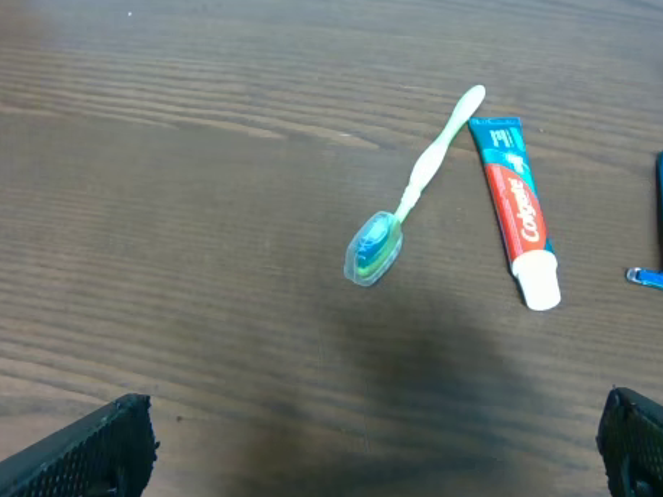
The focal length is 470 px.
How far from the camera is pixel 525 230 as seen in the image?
23.2 centimetres

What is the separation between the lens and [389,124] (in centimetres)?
31.6

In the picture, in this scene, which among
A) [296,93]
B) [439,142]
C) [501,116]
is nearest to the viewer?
[439,142]

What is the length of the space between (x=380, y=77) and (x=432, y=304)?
195 millimetres

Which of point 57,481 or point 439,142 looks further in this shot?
point 439,142

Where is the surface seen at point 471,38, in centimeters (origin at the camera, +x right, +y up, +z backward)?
(11.6, 17.3, -37.8)

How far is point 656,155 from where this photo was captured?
28.9 cm

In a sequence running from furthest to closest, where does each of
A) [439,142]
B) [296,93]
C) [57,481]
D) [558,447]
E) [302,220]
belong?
[296,93] → [439,142] → [302,220] → [558,447] → [57,481]

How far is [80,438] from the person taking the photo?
0.260 feet

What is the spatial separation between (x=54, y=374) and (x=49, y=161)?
15.0 centimetres

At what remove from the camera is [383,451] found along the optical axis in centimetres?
19.3

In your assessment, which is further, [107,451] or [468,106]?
[468,106]

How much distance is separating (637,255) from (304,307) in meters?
0.183

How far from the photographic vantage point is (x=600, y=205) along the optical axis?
0.266 m

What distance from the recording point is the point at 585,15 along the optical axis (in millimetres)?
398

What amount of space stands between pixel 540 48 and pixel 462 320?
264 millimetres

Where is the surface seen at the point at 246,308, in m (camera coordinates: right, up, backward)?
(-0.042, -0.030, -0.236)

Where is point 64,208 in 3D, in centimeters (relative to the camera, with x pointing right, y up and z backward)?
(-15.4, 2.3, -28.2)

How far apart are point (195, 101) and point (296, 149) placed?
0.090m

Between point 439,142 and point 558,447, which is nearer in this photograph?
point 558,447

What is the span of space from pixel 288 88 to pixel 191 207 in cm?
12.4

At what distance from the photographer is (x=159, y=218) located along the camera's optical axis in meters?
0.274

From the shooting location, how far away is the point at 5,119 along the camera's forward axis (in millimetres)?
334
